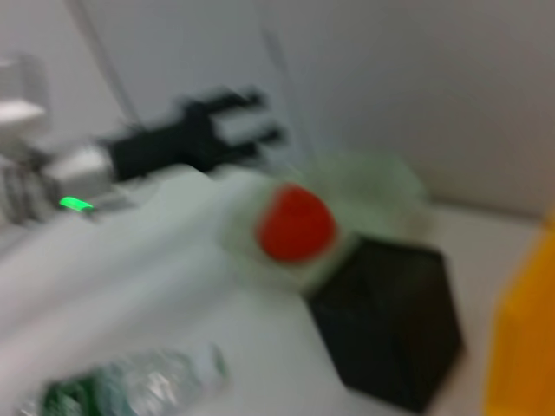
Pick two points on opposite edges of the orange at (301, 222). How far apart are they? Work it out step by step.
Actual span ~ 7.8 cm
Opposite edges: (278, 261), (317, 197)
Span in pixels = sqrt((317 - 278)**2 + (261 - 197)**2) = 75 px
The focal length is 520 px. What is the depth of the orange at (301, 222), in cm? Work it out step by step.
Depth = focal length * actual span / span in pixels = 520 * 7.8 / 75 = 54.1 cm
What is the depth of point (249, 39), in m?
0.629
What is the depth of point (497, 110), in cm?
46.9
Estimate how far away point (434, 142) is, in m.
0.535
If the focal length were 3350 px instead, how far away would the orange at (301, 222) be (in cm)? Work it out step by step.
Depth = focal length * actual span / span in pixels = 3350 * 7.8 / 75 = 348.4 cm
